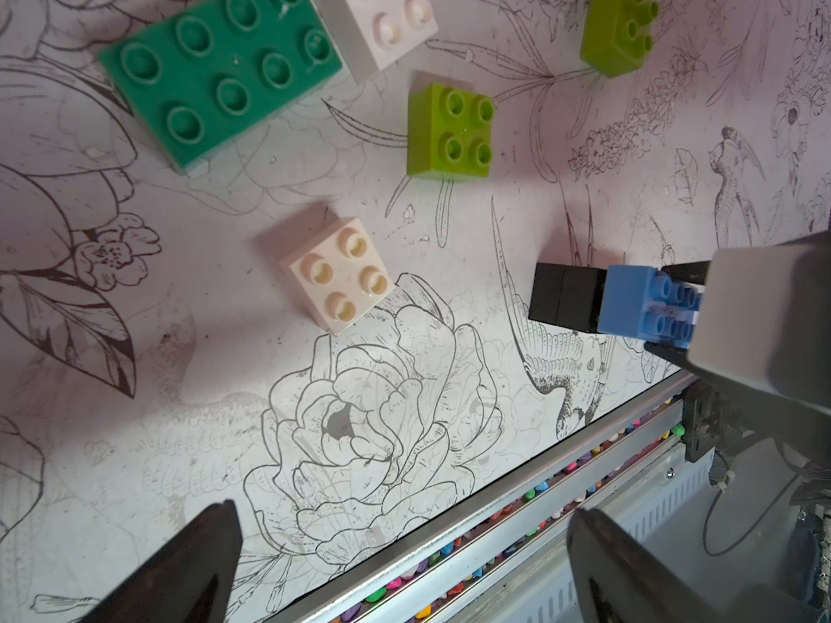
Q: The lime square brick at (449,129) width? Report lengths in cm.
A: I'd put it at 3.6 cm.
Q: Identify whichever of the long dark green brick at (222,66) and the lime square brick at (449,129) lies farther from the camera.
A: The lime square brick, by depth.
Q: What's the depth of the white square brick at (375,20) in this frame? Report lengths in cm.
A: I'd estimate 13.4 cm.
